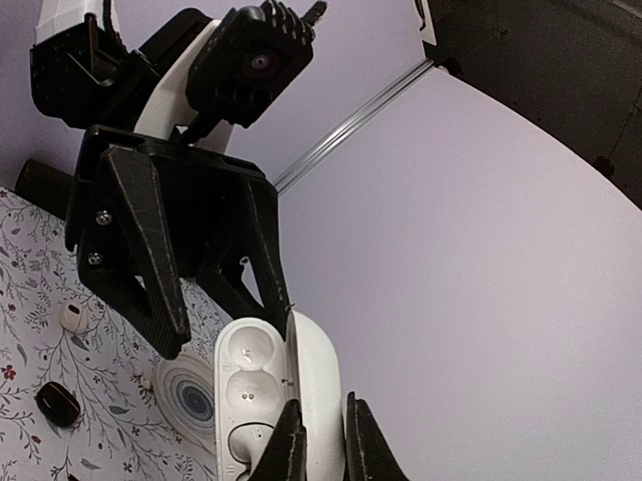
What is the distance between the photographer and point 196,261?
0.173 meters

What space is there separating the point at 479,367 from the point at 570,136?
248.5 centimetres

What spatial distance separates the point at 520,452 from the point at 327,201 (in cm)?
73.3

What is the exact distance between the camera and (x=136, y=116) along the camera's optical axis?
0.201 m

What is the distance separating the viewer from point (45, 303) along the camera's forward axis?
36.9cm

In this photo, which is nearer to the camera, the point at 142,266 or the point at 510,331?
the point at 142,266

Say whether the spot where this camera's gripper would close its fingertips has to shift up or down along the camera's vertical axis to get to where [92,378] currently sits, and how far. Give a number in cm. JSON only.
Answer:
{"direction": "down", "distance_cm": 13.5}

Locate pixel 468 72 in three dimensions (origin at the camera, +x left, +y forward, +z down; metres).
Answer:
(-1.379, 2.756, -1.563)

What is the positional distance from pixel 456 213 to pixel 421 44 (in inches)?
21.05

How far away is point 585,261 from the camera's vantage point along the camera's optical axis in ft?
1.896

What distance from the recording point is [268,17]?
0.103 m

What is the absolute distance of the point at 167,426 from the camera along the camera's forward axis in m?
0.412

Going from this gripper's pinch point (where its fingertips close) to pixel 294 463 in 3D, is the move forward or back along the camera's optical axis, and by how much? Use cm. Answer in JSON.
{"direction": "back", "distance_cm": 3.2}

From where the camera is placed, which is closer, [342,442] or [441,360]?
[342,442]

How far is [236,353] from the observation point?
102 mm

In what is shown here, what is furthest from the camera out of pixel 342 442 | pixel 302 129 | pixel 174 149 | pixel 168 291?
pixel 302 129

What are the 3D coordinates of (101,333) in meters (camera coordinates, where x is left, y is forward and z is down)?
(0.340, 0.439, 0.146)

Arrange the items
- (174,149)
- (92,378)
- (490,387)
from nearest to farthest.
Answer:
(174,149), (92,378), (490,387)

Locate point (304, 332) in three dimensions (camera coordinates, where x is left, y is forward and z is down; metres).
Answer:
(0.005, 0.097, 0.027)

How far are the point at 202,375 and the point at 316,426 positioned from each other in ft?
1.910

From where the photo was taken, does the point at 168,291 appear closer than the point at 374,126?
Yes

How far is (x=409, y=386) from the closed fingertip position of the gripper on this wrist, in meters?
0.620

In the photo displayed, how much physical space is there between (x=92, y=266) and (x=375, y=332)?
64.4cm

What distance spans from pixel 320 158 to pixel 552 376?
78.0 cm

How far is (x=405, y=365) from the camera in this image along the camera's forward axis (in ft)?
2.147

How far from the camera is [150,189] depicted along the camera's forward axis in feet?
0.377

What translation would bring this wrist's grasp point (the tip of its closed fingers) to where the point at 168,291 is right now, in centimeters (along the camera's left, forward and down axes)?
(4.9, 0.4, -3.6)
